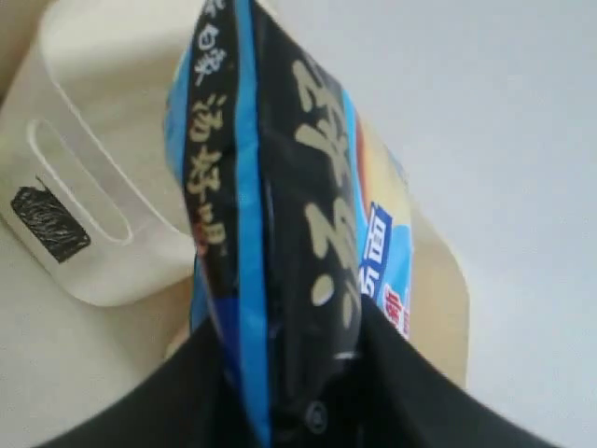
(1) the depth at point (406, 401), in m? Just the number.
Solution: 0.065
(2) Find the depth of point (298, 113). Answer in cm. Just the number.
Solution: 7.7
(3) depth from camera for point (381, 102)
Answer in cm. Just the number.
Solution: 41.4
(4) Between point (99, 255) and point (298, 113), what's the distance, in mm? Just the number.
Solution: 241
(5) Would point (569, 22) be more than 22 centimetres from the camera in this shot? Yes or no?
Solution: Yes.
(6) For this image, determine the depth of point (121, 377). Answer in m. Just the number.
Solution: 0.325
